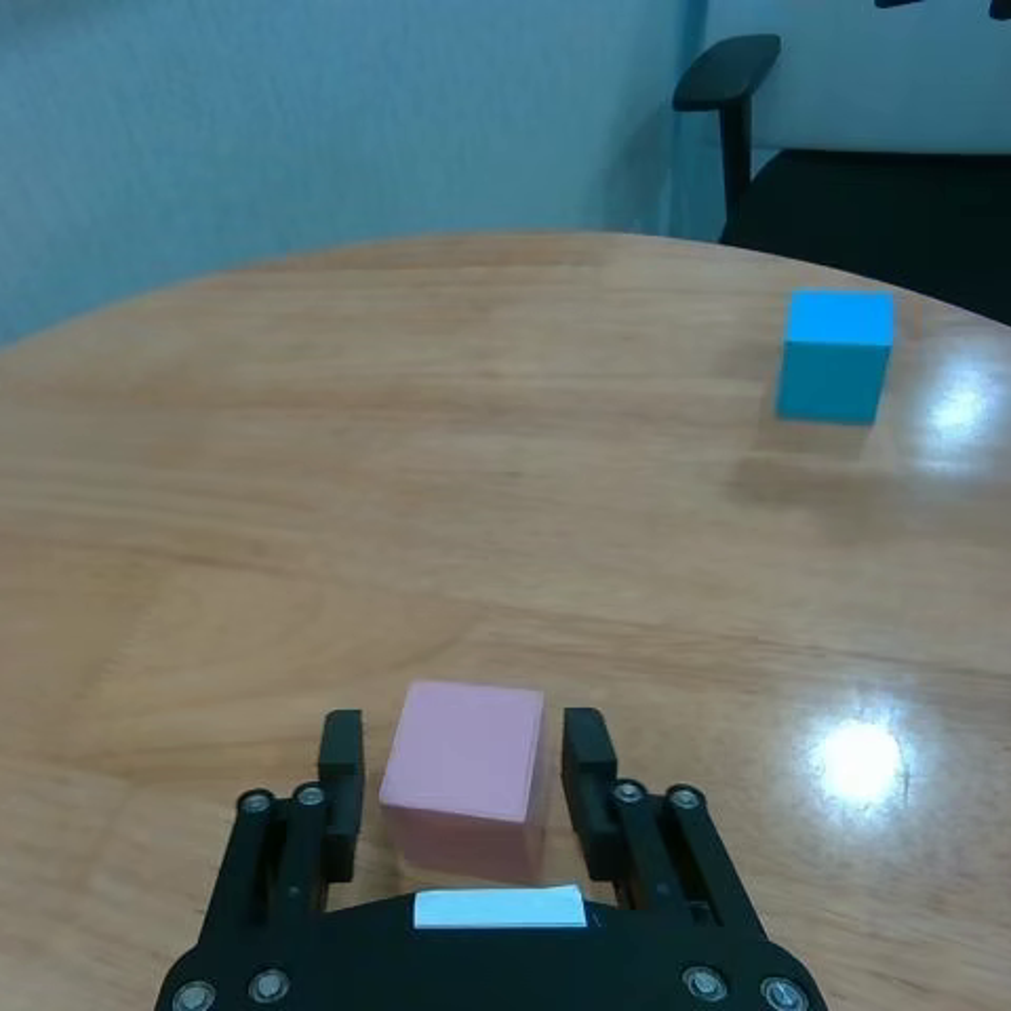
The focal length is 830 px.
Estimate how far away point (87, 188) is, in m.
0.462
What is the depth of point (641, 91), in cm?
103.8
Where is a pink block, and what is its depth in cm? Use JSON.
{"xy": [466, 778], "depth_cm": 16.6}
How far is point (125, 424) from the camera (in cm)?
34.4
